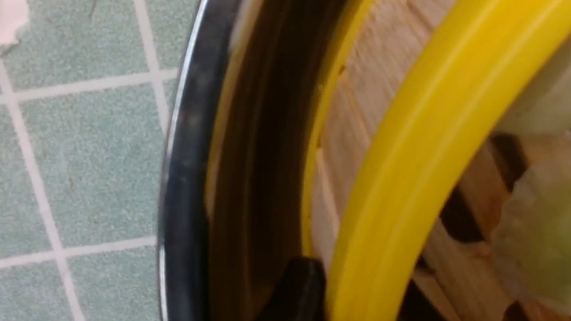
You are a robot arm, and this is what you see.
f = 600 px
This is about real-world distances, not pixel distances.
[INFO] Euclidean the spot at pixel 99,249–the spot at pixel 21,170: 3.1 cm
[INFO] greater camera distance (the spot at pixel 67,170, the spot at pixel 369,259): the spot at pixel 67,170
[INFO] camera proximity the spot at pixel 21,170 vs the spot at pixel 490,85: the spot at pixel 490,85
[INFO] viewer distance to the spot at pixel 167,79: 16.5 cm
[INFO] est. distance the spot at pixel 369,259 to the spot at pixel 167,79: 10.6 cm
